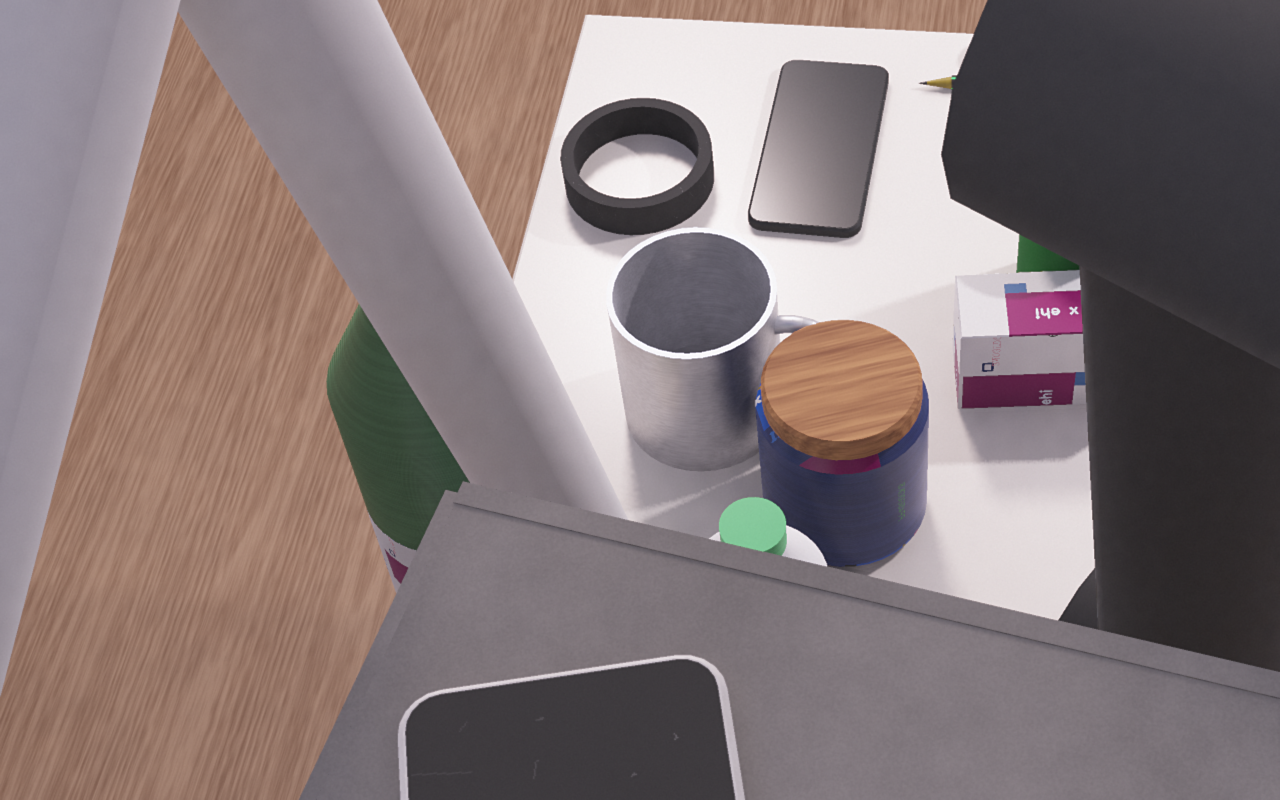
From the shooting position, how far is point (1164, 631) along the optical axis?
0.735m

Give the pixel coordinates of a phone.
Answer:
[819, 149]

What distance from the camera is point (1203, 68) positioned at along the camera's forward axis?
19.28 inches

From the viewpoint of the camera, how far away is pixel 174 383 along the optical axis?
6.998 feet

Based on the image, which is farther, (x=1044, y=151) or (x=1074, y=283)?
(x=1074, y=283)

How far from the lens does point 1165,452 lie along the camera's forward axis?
0.619 meters

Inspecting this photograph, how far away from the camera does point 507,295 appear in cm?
66.3

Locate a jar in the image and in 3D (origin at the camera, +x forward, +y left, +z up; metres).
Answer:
[845, 439], at (1.004, -0.099, -0.019)

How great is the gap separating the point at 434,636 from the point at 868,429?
53.5cm

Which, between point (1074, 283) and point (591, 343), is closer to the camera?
point (1074, 283)

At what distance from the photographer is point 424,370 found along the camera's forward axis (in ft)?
2.194

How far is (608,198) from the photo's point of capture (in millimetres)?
1232

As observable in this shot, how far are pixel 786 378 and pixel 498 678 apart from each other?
0.557m

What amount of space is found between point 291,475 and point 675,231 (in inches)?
40.04

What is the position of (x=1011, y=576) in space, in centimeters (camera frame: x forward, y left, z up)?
(107.6, -19.2, -9.1)

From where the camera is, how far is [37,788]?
1.861m

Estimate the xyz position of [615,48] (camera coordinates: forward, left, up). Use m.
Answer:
(1.345, 0.016, 0.227)

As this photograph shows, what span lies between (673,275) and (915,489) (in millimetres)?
183
